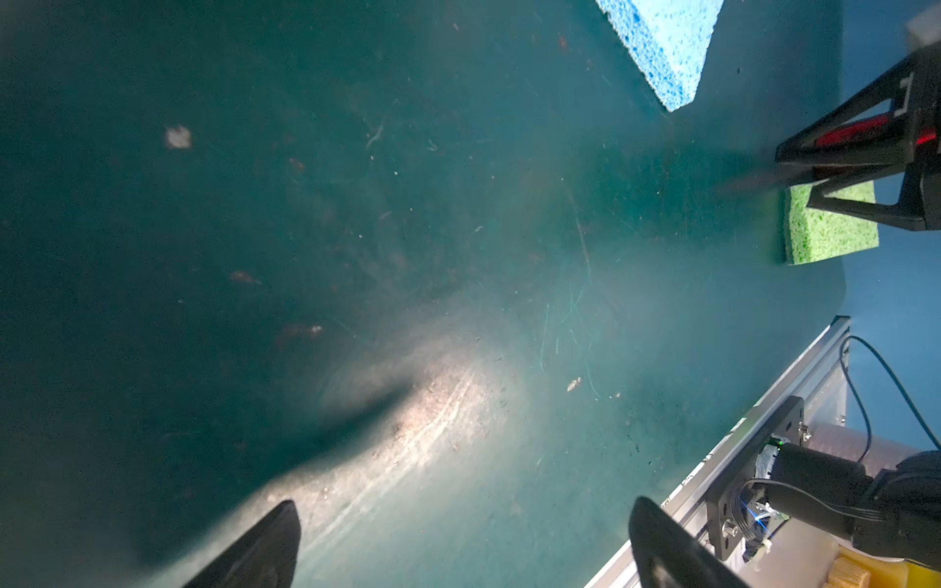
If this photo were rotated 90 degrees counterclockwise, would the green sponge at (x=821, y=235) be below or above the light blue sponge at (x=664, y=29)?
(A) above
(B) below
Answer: A
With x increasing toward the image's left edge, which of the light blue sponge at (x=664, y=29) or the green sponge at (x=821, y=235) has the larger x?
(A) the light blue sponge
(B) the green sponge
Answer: A
